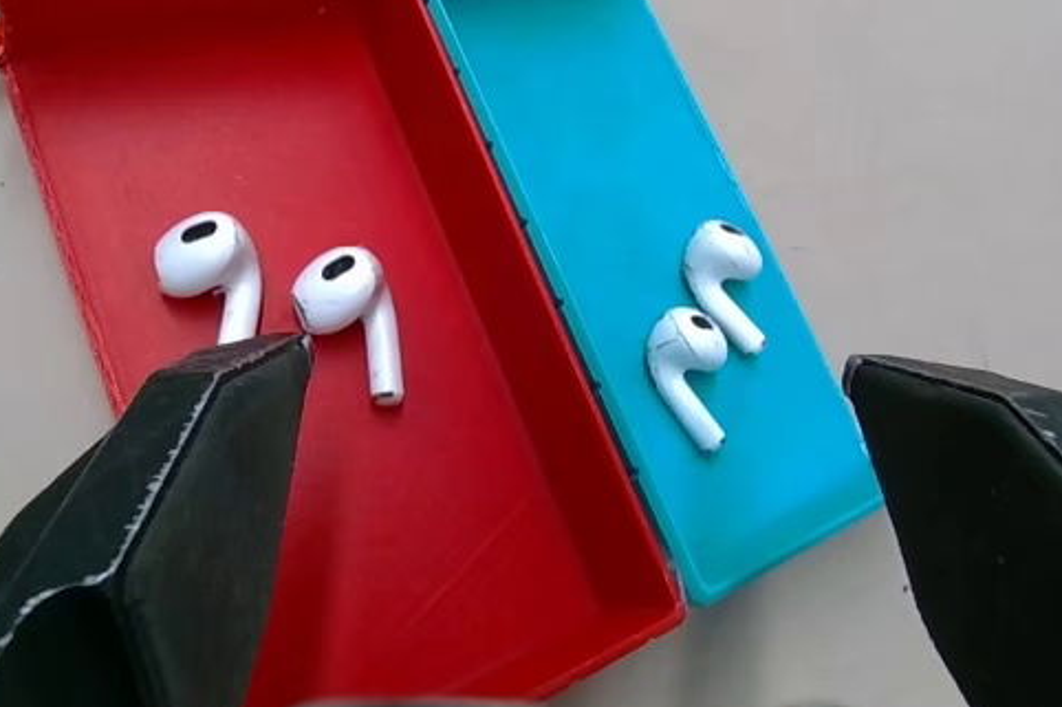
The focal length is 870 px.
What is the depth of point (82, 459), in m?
0.07
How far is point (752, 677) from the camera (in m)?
0.17
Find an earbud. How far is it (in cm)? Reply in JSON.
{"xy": [208, 252], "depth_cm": 15.0}
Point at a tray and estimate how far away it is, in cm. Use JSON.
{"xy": [241, 62], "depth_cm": 17.8}
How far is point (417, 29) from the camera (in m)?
0.17
